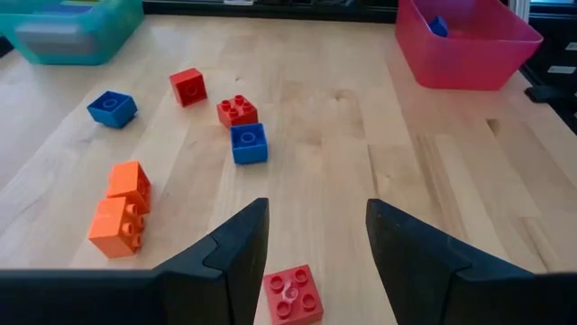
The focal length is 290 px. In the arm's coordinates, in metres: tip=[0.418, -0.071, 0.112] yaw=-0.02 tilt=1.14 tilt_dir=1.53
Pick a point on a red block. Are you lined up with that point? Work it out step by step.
Red block: at (293, 293)
Spot straight below the gripper: (302, 308)
Offset right in the picture ≈ -0.005 m
Offset up in the picture ≈ 0.008 m
Picture right, in the arm's axes = (cos(yaw), sin(yaw)) = (cos(-0.02), sin(-0.02)) = (1.000, -0.020)
Picture up, in the arm's axes = (-sin(yaw), cos(yaw)) = (0.020, 1.000)
Move = offset right · picture right + offset up · picture up = -0.005 · (1.000, -0.020) + 0.008 · (0.020, 1.000) = (-0.005, 0.008) m
Goal = tip + move = (0.418, -0.071) + (-0.005, 0.008) = (0.413, -0.063) m
Length of the move = √((-0.005)² + 0.008²) = 0.009 m
Lined up (within 0.02 m)? 0.009 < 0.02, so yes
